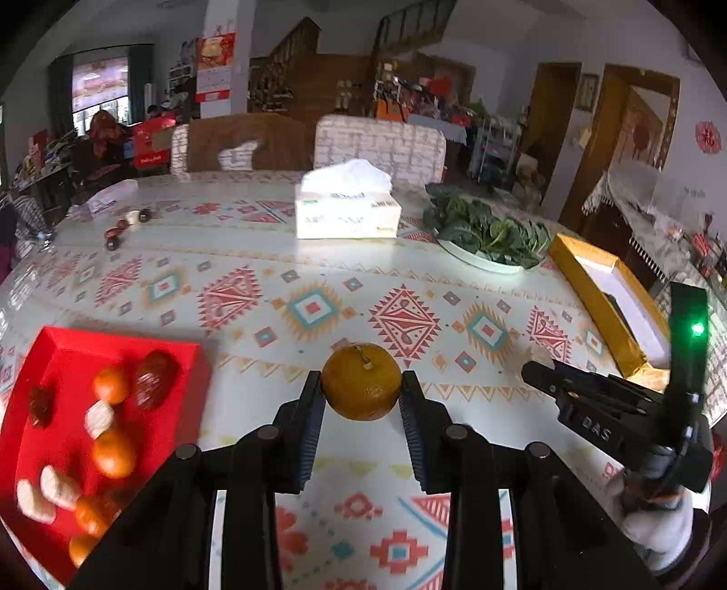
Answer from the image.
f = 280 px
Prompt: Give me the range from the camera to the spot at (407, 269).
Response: 34.4 cm.

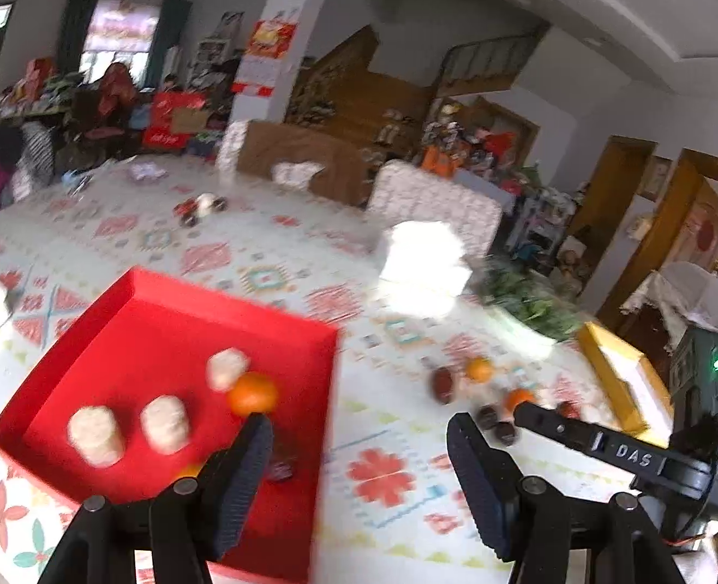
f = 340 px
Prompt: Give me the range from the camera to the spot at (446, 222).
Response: 102.7 cm.

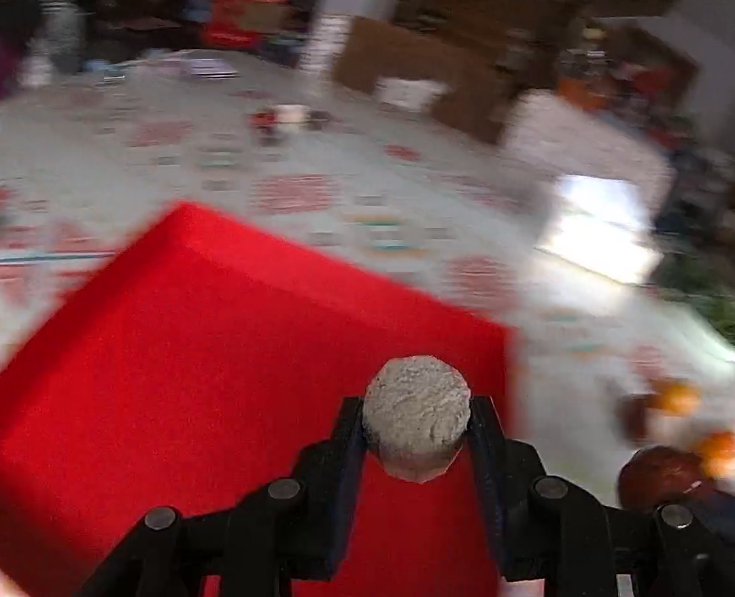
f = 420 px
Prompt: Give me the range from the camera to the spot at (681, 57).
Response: 296.1 cm.

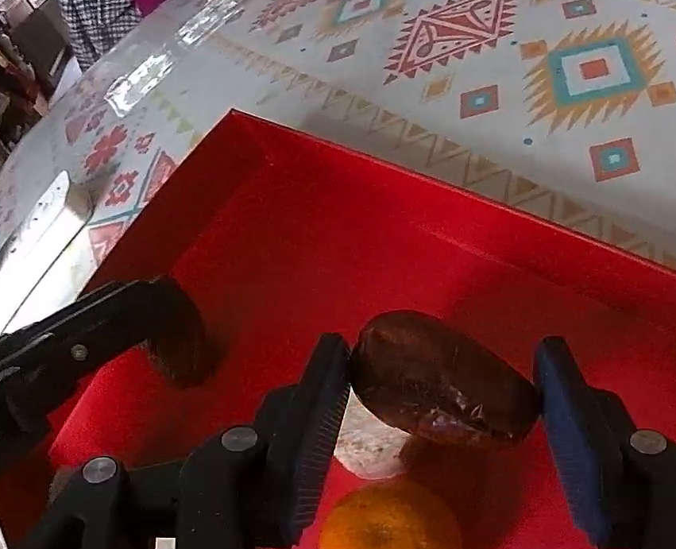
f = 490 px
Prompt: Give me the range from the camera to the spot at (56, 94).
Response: 326.7 cm.

